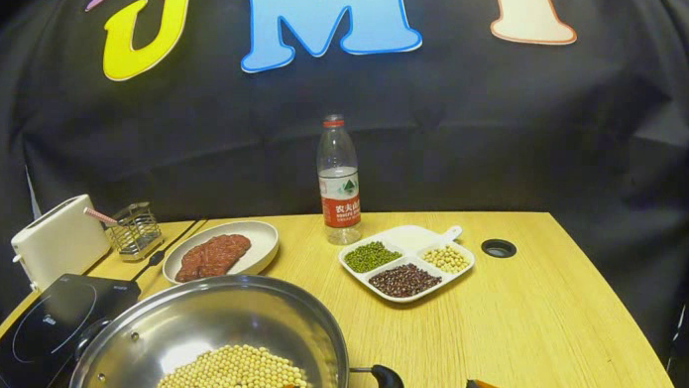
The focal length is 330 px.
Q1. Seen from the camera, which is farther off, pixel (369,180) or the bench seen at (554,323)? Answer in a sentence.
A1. Pixel (369,180) sits farther back.

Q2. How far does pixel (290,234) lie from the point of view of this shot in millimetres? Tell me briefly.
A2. Roughly 567 millimeters from the viewpoint.

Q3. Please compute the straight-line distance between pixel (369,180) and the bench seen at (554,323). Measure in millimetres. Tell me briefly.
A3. Approximately 418 millimeters.

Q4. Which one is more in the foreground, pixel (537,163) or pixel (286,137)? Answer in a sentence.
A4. Pixel (537,163) is closer to the camera.

